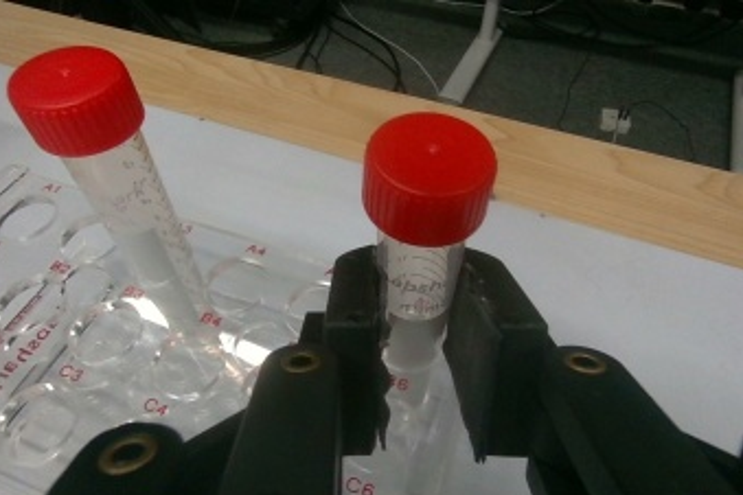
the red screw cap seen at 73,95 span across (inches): 0.8
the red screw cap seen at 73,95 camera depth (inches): 3.3
